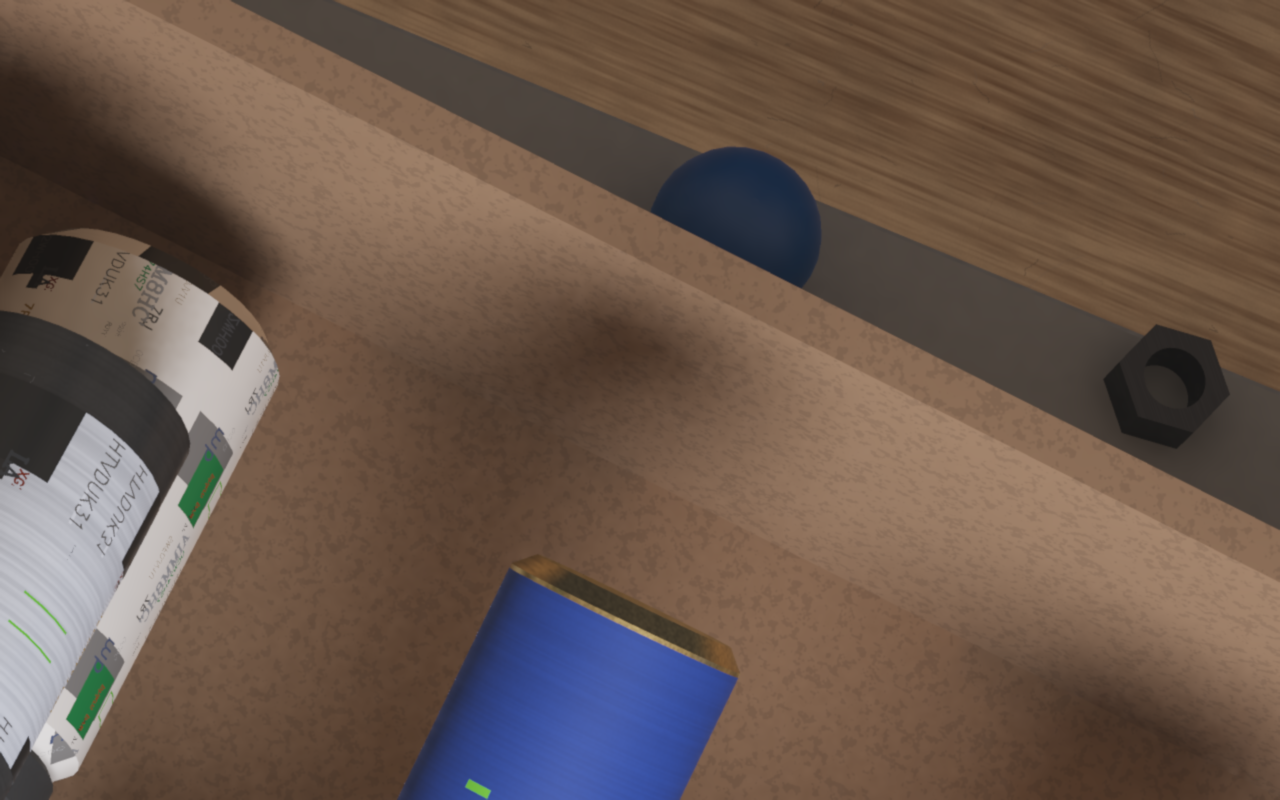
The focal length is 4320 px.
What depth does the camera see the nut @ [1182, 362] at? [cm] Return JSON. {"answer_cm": 109}
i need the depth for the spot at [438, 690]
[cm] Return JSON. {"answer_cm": 103}
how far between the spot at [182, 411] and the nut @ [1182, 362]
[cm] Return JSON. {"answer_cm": 27}
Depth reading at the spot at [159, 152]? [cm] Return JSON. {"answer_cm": 101}
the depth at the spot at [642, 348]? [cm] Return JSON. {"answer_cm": 99}
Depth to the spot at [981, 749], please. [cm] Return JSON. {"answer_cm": 105}
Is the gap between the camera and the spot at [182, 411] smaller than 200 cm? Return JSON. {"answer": true}
